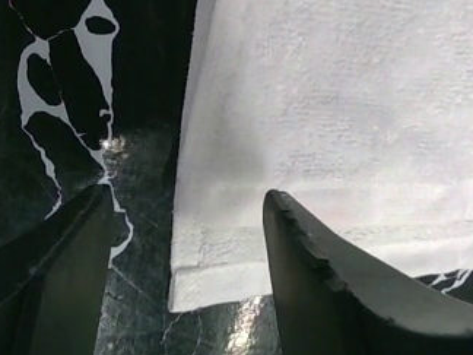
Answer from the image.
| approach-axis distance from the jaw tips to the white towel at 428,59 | 1.8 inches |
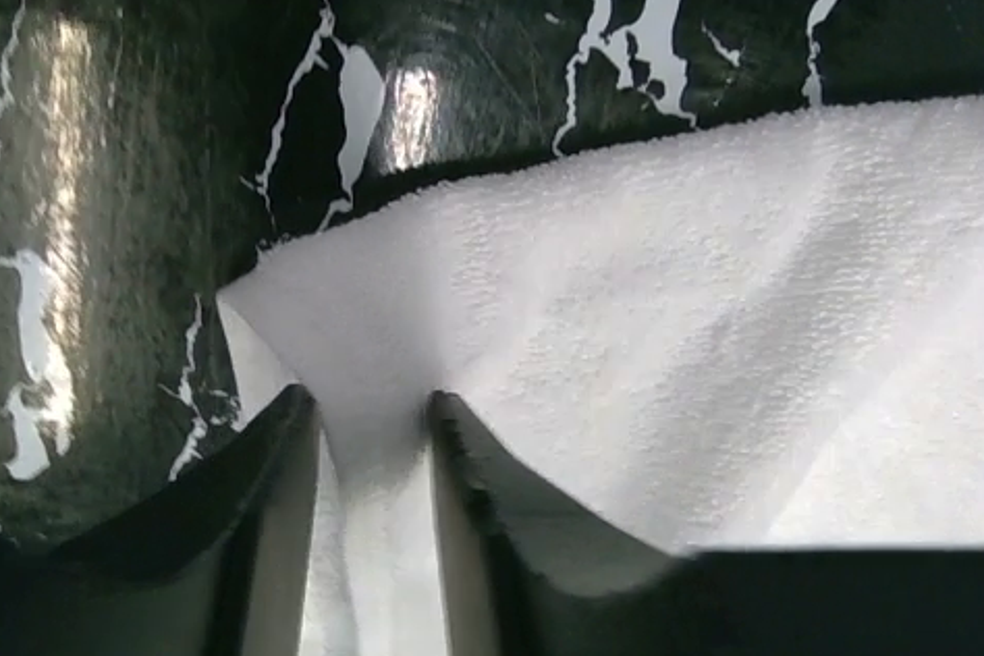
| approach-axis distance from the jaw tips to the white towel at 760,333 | 1.0 inches |
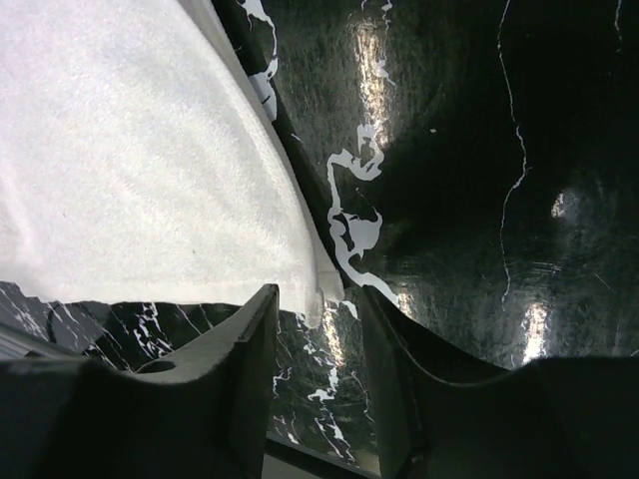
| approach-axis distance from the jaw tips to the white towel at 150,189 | 2.4 inches |
